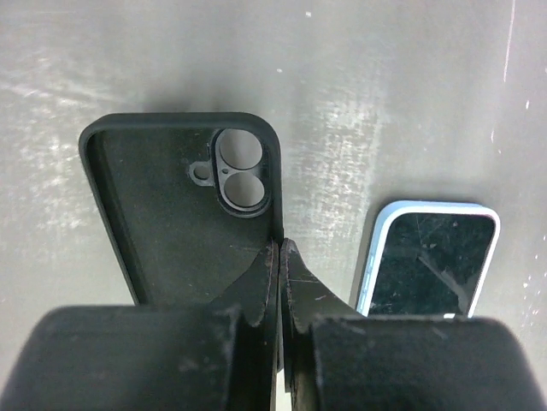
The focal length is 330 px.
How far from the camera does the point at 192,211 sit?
15.7 centimetres

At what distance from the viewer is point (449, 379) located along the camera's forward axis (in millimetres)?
30

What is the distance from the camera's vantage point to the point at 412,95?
173 millimetres

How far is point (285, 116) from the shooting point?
167 mm

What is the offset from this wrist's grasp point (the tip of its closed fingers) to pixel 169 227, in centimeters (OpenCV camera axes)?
(-5.3, -0.9, 1.3)

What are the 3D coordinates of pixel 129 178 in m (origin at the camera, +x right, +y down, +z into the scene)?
(-0.067, -0.013, 0.151)

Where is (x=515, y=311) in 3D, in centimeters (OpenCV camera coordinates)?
(17.1, 7.5, 23.7)

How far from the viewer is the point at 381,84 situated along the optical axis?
6.65 inches

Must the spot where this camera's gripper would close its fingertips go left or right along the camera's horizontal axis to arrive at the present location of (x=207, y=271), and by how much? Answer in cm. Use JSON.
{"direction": "left", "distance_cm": 3.8}

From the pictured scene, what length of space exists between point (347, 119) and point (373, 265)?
0.272 ft

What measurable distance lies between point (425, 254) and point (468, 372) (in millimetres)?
178

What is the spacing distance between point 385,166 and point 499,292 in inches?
5.21

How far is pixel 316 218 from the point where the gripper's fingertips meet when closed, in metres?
0.046

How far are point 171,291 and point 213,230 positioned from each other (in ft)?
0.154

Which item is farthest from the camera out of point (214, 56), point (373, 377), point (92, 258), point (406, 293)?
point (406, 293)

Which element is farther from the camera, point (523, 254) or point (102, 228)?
point (523, 254)

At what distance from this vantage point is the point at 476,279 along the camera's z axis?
0.675ft

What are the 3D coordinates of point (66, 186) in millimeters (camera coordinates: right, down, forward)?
(-104, -10, 162)

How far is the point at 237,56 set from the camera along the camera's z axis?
15.4 centimetres

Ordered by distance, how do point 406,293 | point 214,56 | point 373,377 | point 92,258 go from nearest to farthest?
point 373,377 → point 214,56 → point 92,258 → point 406,293

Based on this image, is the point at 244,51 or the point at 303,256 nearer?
the point at 244,51

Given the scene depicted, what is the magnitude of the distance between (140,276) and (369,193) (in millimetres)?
133

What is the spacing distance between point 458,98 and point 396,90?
0.037m

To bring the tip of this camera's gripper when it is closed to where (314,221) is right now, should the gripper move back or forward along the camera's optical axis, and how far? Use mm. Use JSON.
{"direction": "forward", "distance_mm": 40}

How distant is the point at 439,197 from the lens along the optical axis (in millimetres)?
196

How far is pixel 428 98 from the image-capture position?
0.175 m
